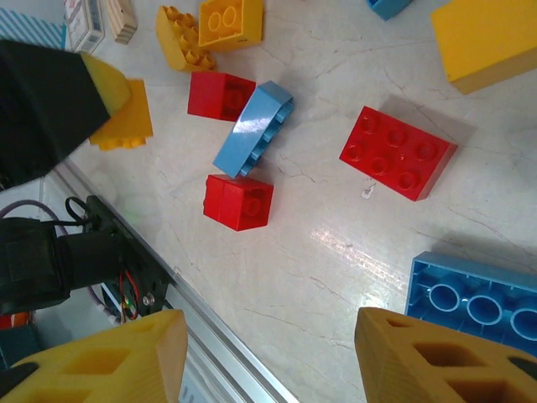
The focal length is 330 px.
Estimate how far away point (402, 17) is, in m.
0.176
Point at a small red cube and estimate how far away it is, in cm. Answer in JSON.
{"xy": [238, 201], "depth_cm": 22.4}
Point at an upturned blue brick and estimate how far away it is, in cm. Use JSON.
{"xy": [470, 294], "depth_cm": 14.8}
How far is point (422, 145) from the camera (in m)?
0.157
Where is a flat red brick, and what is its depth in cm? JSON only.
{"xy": [398, 154], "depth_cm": 16.4}
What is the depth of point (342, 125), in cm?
20.4
